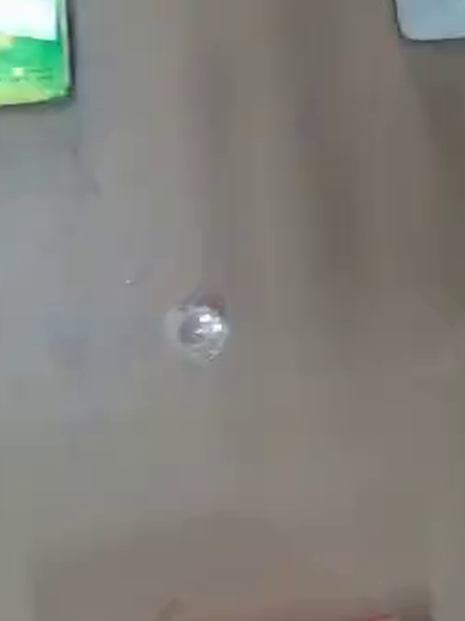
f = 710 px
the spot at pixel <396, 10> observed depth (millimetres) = 585
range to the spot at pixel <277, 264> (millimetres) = 594
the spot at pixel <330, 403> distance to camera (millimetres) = 618
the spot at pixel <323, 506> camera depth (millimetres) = 628
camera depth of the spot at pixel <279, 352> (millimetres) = 604
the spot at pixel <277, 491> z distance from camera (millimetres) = 619
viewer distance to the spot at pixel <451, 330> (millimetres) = 630
